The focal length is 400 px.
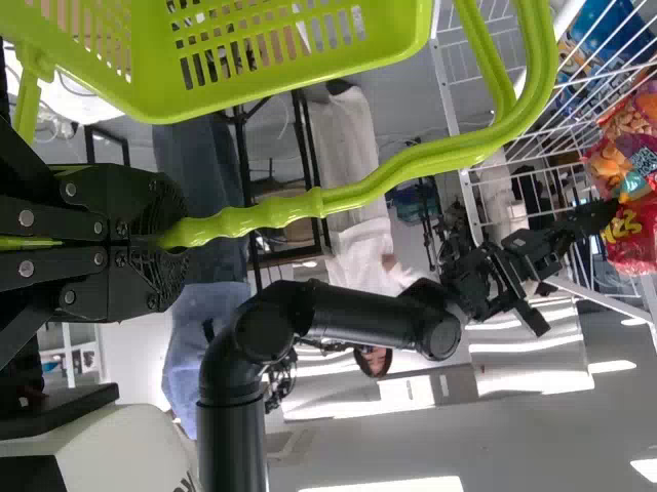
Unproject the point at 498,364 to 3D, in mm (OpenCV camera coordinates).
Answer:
(1588, 1142, 3733)

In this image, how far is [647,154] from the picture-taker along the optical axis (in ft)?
1.54

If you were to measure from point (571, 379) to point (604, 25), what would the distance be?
3879 mm

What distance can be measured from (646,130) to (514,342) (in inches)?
144.49

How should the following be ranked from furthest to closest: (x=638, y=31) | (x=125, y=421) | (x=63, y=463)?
1. (x=638, y=31)
2. (x=125, y=421)
3. (x=63, y=463)

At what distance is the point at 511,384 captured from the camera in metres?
3.70

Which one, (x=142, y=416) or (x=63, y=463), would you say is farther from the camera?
(x=142, y=416)

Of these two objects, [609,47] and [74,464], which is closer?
[74,464]

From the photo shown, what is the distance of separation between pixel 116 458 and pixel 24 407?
0.260 feet

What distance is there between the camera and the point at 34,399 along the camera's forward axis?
0.30 m

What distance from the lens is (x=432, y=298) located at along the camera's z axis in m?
0.63

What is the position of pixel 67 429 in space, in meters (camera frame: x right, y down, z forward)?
(-0.172, 0.125, 0.264)

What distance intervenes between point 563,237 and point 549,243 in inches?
0.98

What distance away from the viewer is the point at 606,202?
60.8 centimetres

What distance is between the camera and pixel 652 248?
1.832ft

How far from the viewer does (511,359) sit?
3.70m

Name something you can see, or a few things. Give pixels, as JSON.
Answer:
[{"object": "handle", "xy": [308, 205]}]

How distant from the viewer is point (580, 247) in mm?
3595
